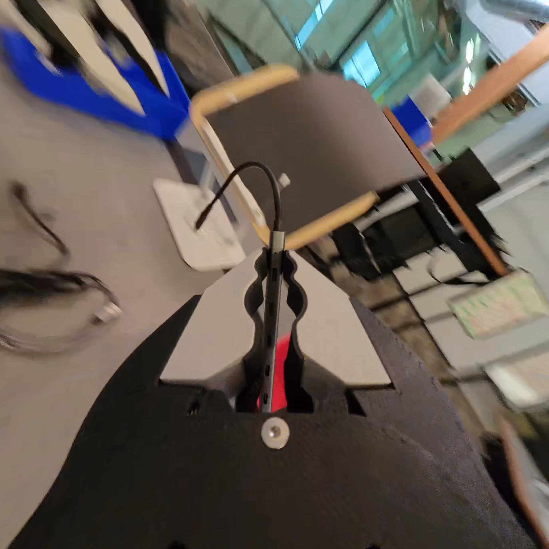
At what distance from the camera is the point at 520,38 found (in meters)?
2.524

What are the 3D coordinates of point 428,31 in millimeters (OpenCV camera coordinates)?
(2636, -4171, 3950)

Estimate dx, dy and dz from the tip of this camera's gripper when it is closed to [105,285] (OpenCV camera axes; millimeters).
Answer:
(-249, 31, 187)

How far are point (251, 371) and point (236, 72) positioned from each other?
497.2 cm

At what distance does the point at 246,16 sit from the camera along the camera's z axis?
4.041 m

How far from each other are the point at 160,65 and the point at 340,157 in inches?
22.01

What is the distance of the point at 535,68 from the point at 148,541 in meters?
3.008

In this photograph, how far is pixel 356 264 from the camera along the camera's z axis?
1605 mm

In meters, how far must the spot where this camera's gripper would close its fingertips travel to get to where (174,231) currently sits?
0.385

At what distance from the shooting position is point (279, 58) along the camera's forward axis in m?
4.719

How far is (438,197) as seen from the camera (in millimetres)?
1348

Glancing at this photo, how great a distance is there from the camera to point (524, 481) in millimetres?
1389

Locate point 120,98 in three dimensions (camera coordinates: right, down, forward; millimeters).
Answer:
(-167, -192, 251)

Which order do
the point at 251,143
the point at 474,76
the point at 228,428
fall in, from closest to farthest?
1. the point at 228,428
2. the point at 251,143
3. the point at 474,76

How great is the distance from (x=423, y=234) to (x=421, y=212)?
0.604 ft

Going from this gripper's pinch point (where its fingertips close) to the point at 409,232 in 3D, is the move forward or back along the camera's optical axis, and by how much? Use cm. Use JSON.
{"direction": "forward", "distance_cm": 170.8}

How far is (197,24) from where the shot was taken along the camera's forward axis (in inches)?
138.96

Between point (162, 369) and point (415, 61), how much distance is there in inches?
254.29

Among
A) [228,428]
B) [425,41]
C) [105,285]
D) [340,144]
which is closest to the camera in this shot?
[228,428]

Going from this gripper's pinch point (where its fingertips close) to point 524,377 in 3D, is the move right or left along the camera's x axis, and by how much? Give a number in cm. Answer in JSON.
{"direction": "right", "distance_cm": 118.1}

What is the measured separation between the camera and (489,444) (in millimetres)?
2054

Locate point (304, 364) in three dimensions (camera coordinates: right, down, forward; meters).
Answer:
(0.009, 0.027, 0.069)

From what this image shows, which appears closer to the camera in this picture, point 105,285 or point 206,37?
point 105,285

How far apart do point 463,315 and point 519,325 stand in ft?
11.211

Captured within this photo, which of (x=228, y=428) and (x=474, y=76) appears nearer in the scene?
(x=228, y=428)

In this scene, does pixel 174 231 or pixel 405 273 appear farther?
pixel 405 273

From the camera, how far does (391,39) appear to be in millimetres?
4329
